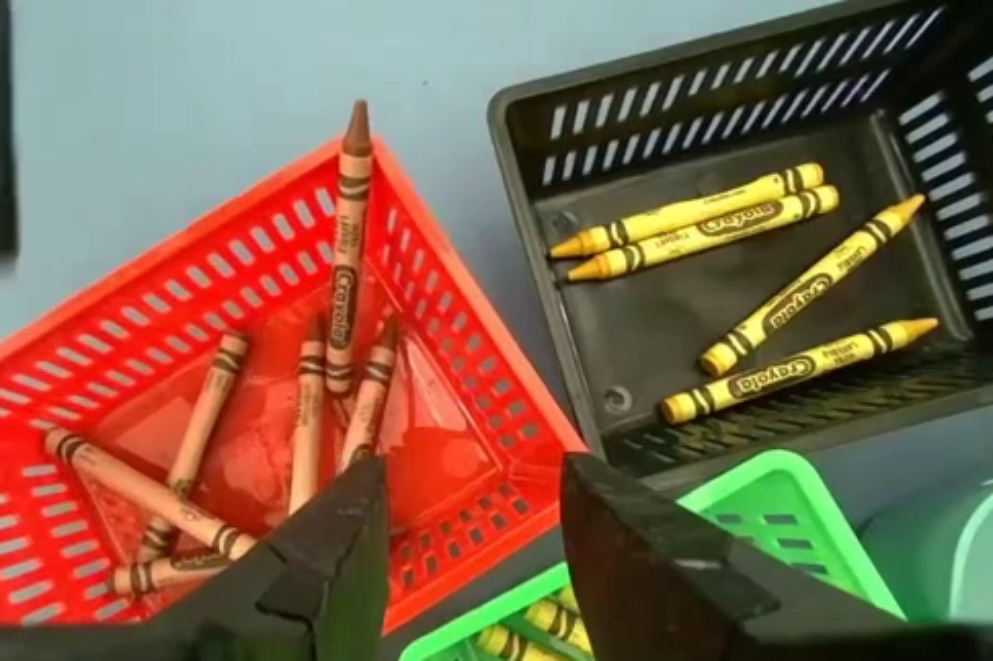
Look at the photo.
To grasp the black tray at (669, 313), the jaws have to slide right.
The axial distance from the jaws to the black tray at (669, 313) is 12cm.
